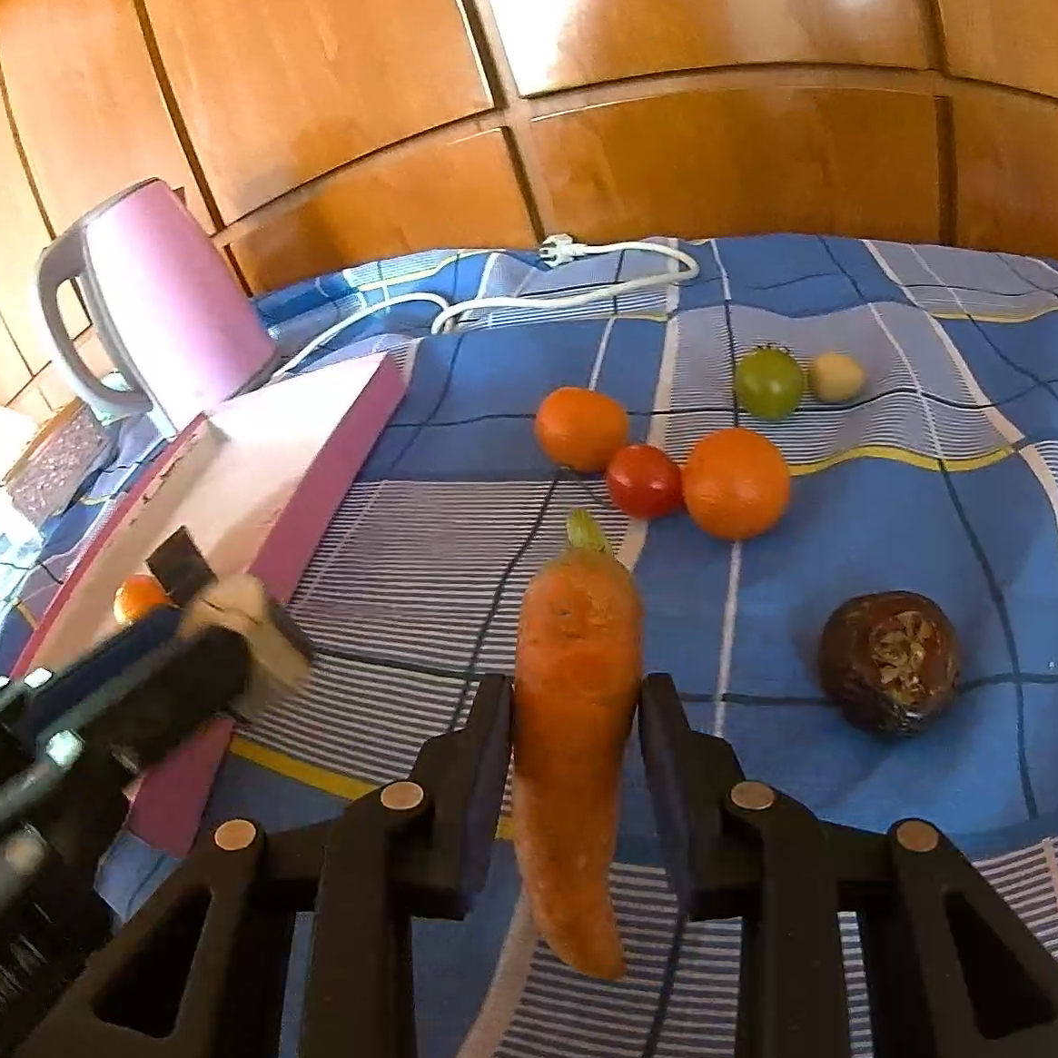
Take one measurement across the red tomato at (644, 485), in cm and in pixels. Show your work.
Physical size ≈ 2.9 cm
Endpoints: (637, 444), (650, 519)
Apparent size = √((650 - 637)² + (519 - 444)²) = 76 px
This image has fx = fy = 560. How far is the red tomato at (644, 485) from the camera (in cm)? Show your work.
Depth = focal length × physical size / apparent size = 560 × 2.9 / 76 = 21.4 cm
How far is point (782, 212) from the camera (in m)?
0.41
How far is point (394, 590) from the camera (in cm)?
21.3
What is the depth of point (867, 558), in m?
0.17
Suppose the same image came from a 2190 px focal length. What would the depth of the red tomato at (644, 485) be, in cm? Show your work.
Depth = focal length × physical size / apparent size = 2190 × 2.9 / 76 = 83.6 cm
